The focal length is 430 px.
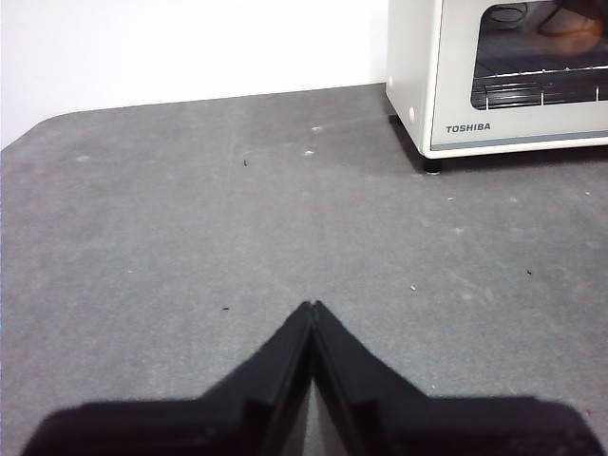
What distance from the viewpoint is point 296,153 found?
0.52 m

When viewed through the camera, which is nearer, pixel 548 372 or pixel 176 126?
pixel 548 372

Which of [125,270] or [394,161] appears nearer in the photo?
[125,270]

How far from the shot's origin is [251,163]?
502 mm

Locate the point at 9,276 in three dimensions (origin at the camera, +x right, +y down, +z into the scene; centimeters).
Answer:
(-24.6, 3.9, 35.3)

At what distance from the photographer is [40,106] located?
718 millimetres

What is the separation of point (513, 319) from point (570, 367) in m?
0.04

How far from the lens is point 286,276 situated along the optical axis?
32.7cm

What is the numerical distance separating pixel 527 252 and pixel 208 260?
0.815 feet

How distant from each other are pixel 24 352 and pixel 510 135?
0.43 meters

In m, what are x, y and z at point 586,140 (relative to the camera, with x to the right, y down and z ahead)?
(0.264, -0.085, 0.415)

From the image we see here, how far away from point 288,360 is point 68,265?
332mm

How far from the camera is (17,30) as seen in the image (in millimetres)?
653

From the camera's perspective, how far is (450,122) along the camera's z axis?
402 mm

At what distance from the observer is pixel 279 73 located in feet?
2.36

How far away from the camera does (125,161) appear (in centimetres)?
53.5

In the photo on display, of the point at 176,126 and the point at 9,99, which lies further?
the point at 9,99

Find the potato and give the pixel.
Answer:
(570,23)
